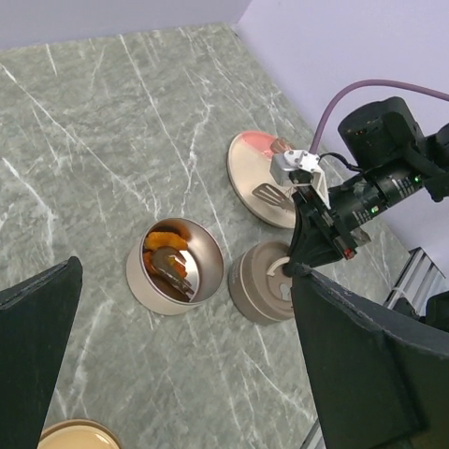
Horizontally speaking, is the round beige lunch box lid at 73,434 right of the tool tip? no
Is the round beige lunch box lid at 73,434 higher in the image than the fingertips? no
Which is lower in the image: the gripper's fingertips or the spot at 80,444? the spot at 80,444
